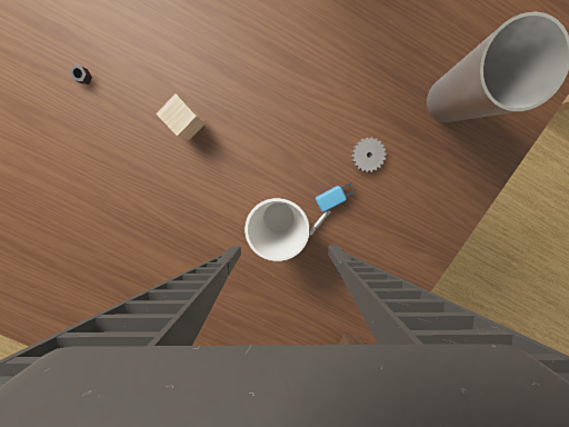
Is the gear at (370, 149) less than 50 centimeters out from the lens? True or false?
true
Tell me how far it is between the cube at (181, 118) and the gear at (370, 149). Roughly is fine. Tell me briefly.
approx 26 centimeters
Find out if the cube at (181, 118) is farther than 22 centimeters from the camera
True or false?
true
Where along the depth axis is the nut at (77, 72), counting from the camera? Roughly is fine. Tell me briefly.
Looks like 29 centimeters.
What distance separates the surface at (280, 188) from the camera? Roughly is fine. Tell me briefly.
Maybe 32 centimeters.
